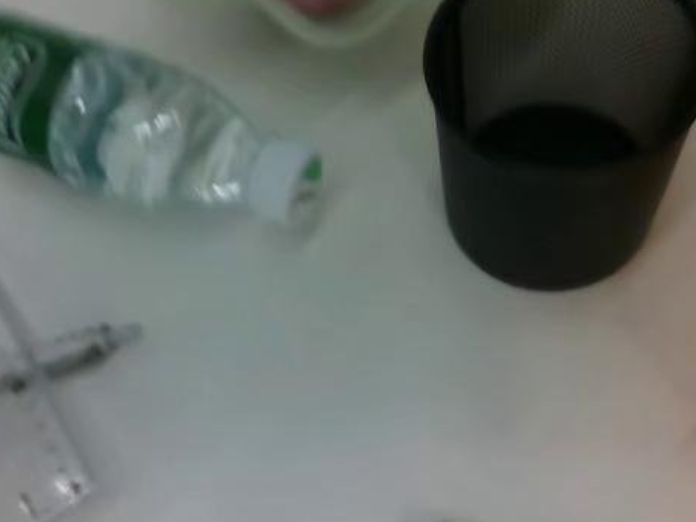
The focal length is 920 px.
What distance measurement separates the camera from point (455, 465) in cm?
33.0

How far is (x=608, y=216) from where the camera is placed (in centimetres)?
29.1

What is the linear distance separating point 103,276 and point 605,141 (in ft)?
0.683

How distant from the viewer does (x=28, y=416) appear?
1.155 feet

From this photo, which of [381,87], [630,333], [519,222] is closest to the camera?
[519,222]

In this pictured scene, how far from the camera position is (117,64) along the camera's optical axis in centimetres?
35.2

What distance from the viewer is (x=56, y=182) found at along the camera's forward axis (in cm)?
40.0

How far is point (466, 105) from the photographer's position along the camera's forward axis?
1.109ft

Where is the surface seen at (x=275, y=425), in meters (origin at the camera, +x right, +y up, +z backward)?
(-0.027, -0.062, -0.344)

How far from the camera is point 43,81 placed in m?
0.348

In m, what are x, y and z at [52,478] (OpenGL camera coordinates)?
(-0.108, -0.080, -0.337)

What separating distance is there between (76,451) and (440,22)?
0.203 metres

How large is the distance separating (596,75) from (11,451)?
0.842ft

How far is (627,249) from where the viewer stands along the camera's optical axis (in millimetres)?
332

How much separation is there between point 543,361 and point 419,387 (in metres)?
0.046

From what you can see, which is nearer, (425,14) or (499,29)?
(499,29)

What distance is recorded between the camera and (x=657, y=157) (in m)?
0.258

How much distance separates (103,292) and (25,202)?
6.0 cm

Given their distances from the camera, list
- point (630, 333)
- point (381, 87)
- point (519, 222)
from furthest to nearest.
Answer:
point (381, 87) > point (630, 333) > point (519, 222)

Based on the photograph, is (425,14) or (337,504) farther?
(425,14)

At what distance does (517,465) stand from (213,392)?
0.117m

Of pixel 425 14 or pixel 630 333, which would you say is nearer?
pixel 630 333

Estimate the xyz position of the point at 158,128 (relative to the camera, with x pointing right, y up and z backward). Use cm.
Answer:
(-7.2, 5.0, -34.5)
